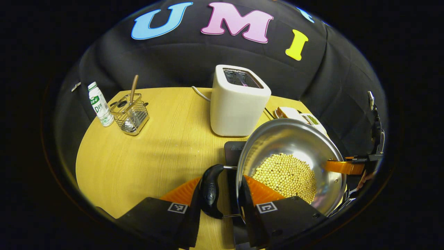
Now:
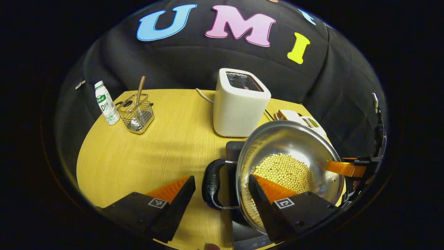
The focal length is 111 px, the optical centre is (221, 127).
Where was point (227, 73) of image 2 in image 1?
[224, 69]
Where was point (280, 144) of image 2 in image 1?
[281, 144]
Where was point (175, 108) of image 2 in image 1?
[170, 107]
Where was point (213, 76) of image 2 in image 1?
[210, 73]
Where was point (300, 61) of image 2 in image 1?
[298, 58]
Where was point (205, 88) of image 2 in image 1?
[201, 86]
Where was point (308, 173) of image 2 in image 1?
[310, 173]
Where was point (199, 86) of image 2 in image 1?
[195, 84]
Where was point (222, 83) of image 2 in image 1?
[219, 80]
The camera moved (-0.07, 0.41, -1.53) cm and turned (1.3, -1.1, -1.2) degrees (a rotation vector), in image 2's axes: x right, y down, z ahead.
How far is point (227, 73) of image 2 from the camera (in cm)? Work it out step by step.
In image 1: (224, 69)
Lens distortion: too large to triangulate
Depth ≈ 30.7 cm
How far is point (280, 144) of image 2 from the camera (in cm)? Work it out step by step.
In image 1: (281, 144)
Lens distortion: too large to triangulate
Depth ≈ 23.0 cm
